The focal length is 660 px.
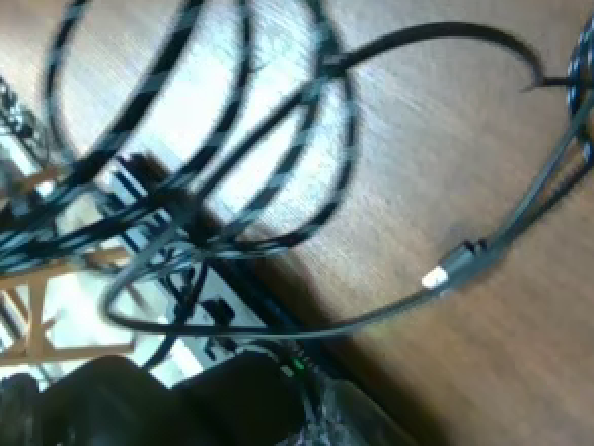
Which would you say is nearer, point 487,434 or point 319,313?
point 487,434

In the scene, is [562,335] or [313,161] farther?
[313,161]

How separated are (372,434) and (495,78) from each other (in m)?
0.244

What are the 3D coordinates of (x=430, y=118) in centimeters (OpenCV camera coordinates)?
(6.1, -4.9, 31.8)

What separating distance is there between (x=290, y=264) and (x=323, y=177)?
0.062m

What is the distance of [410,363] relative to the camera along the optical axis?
0.360 meters

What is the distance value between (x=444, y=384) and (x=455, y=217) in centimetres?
8.7

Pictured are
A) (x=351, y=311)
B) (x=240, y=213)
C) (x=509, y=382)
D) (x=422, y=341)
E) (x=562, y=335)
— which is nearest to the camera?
(x=562, y=335)

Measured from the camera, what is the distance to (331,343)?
1.288ft

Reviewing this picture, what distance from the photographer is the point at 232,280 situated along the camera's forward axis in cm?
40.5

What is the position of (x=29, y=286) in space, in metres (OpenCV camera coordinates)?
(-0.739, 0.180, 1.747)

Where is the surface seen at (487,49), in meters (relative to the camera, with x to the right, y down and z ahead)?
(0.080, -0.075, 0.293)

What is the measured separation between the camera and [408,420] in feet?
1.214

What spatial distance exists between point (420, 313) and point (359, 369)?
0.189ft

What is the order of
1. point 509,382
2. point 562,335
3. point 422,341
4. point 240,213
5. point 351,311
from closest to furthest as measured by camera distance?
point 562,335 < point 509,382 < point 422,341 < point 351,311 < point 240,213

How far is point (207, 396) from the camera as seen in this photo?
1.105ft

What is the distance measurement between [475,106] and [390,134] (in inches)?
1.79

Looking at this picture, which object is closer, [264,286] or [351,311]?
[351,311]

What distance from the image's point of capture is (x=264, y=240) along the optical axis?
0.408 metres

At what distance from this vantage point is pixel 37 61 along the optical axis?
21.60 inches

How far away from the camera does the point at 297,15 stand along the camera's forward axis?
354 millimetres

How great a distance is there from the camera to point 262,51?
376 mm

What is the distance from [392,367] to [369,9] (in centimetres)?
18.6
